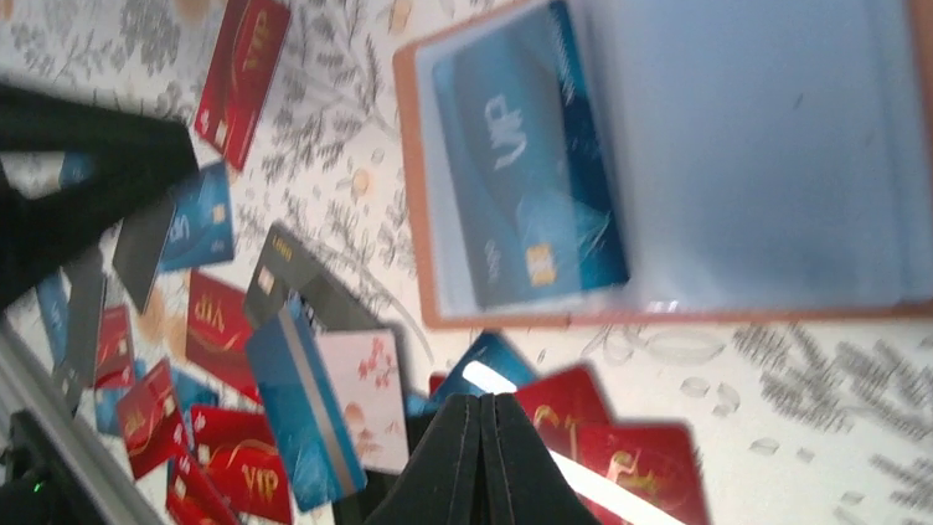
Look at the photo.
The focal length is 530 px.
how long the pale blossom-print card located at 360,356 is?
0.055 meters
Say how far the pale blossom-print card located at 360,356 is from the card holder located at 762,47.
0.175 meters
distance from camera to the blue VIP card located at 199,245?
0.293 meters
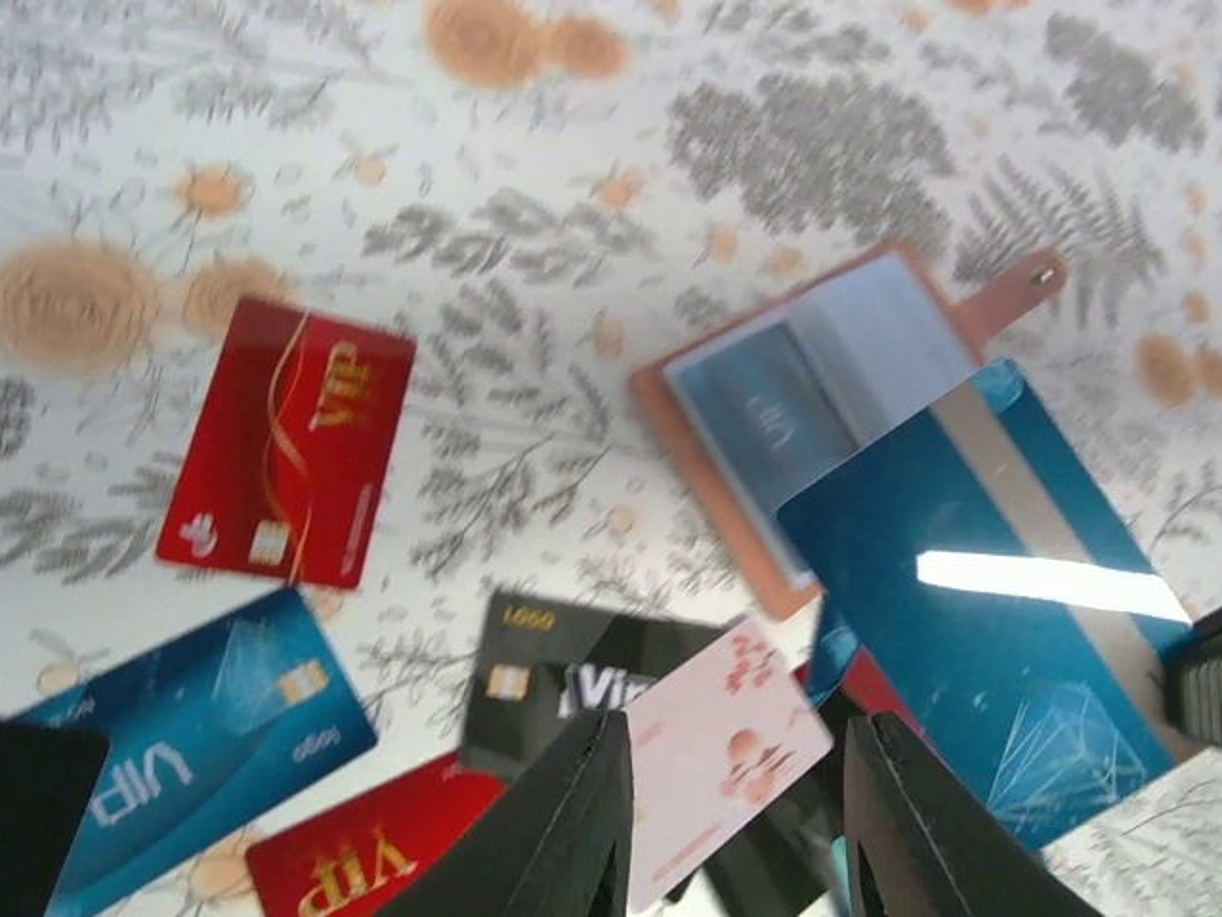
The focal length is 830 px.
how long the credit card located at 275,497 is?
0.083 meters
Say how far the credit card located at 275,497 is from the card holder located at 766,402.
0.167 meters
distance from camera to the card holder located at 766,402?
0.312 meters
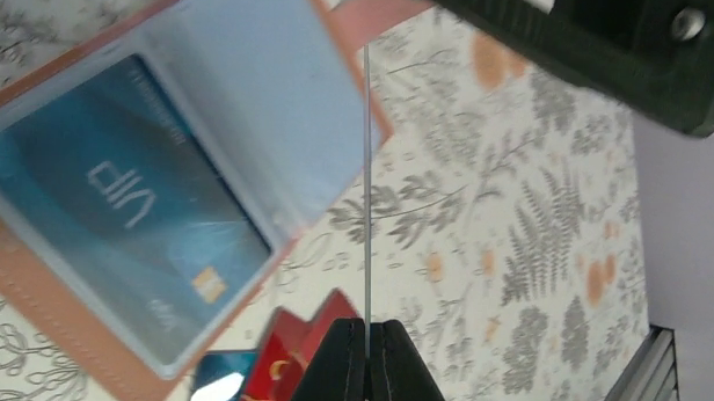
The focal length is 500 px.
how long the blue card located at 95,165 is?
0.086 meters
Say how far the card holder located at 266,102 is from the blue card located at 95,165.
0.065 meters
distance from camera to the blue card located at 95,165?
0.144 meters
